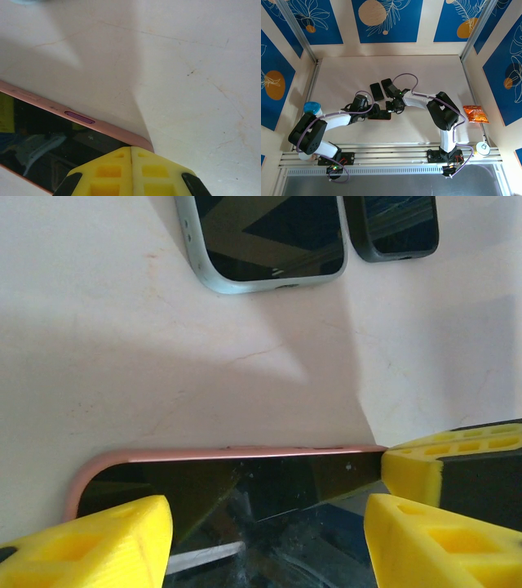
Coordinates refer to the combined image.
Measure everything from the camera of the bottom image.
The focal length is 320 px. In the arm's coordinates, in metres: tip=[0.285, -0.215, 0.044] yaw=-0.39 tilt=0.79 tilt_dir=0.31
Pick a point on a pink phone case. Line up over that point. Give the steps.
Pink phone case: pixel (228, 454)
Where the gripper would land: (224, 492)
Offset right in the image ≈ 0.002 m
Offset up in the image ≈ 0.013 m
Image right, in the arm's axes = (cos(yaw), sin(yaw)) = (cos(-0.39), sin(-0.39)) = (0.925, -0.380)
Image up, in the arm's axes = (-sin(yaw), cos(yaw)) = (0.380, 0.925)
Move = offset right × image right + offset up × image up = 0.002 × (0.925, -0.380) + 0.013 × (0.380, 0.925) = (0.007, 0.011) m
Goal = tip + move = (0.285, -0.215) + (0.007, 0.011) = (0.292, -0.204) m
Distance to move = √(0.007² + 0.011²) = 0.013 m
Lined up before moving (within 0.02 m)? 0.013 < 0.02, so yes
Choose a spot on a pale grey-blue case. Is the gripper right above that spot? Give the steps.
Pale grey-blue case: pixel (269, 237)
Where the gripper would land: (224, 492)
Offset right in the image ≈ 0.017 m
Offset up in the image ≈ 0.093 m
Image right, in the arm's axes = (cos(yaw), sin(yaw)) = (cos(-0.39), sin(-0.39)) = (0.925, -0.380)
Image up, in the arm's axes = (-sin(yaw), cos(yaw)) = (0.380, 0.925)
Move = offset right × image right + offset up × image up = 0.017 × (0.925, -0.380) + 0.093 × (0.380, 0.925) = (0.051, 0.080) m
Goal = tip + move = (0.285, -0.215) + (0.051, 0.080) = (0.336, -0.135) m
Distance to move = √(0.051² + 0.080²) = 0.095 m
Lined up (within 0.02 m)? 0.095 ≥ 0.02, so no
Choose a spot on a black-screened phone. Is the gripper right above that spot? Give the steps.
Black-screened phone: pixel (269, 490)
Where the gripper would land: (224, 492)
Offset right in the image ≈ 0.021 m
Offset up in the image ≈ -0.003 m
Image right, in the arm's axes = (cos(yaw), sin(yaw)) = (cos(-0.39), sin(-0.39)) = (0.925, -0.380)
Image up, in the arm's axes = (-sin(yaw), cos(yaw)) = (0.380, 0.925)
Move = offset right × image right + offset up × image up = 0.021 × (0.925, -0.380) + (-0.003) × (0.380, 0.925) = (0.018, -0.011) m
Goal = tip + move = (0.285, -0.215) + (0.018, -0.011) = (0.303, -0.226) m
Distance to move = √(0.018² + (-0.011)²) = 0.021 m
Lined up (within 0.02 m)? 0.021 ≥ 0.02, so no
